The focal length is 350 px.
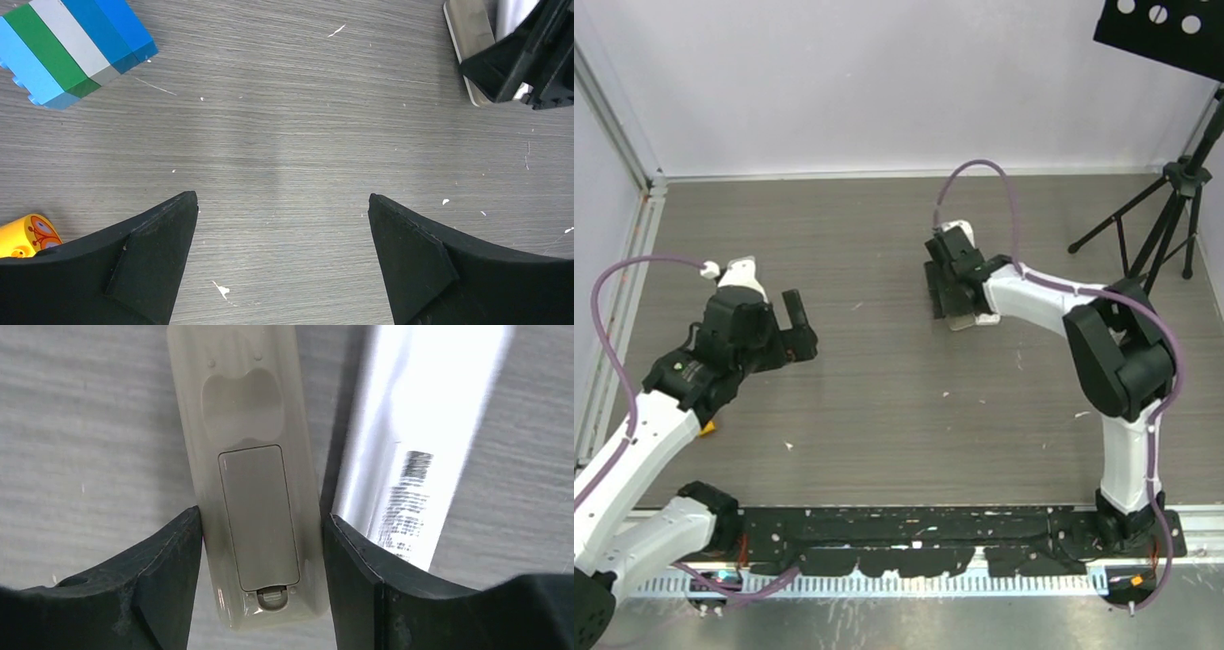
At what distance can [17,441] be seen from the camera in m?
0.145

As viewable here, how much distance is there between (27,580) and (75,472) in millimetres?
60

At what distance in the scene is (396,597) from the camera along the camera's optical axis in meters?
0.068

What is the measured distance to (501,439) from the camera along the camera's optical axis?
167 millimetres

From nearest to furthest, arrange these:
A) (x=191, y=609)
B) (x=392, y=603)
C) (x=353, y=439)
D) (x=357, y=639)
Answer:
(x=392, y=603) < (x=357, y=639) < (x=191, y=609) < (x=353, y=439)

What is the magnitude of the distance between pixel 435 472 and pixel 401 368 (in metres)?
0.044

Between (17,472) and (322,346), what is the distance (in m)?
0.145

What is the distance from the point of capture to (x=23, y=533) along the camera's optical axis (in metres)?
0.156

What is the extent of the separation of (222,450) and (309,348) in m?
0.059

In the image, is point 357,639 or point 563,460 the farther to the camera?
point 563,460

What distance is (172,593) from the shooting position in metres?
0.100

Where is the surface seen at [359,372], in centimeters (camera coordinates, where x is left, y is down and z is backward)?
(-3.1, -4.9, -15.1)

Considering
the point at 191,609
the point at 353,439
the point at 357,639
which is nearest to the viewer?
the point at 357,639

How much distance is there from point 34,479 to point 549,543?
9.94 inches

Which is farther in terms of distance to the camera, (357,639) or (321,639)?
(321,639)

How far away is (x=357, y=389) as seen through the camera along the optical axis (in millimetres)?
151

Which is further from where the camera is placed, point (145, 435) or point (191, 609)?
point (145, 435)

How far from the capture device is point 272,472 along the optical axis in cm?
13.2

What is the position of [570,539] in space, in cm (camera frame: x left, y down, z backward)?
(-14.6, 2.6, -18.6)

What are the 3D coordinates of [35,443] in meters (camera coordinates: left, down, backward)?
(0.110, -0.019, -0.146)

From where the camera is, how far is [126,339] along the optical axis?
0.456ft

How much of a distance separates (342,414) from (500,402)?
2.88 inches

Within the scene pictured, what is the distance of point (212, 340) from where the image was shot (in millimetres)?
122
